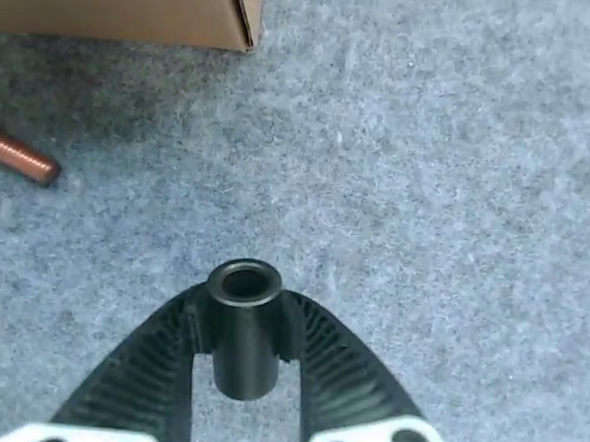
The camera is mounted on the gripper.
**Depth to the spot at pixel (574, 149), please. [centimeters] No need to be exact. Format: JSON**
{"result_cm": 16}

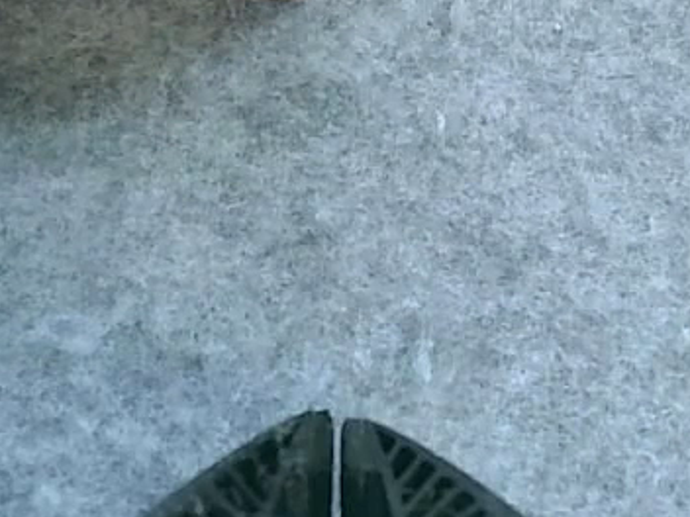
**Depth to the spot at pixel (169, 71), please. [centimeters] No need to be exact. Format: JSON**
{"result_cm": 19}

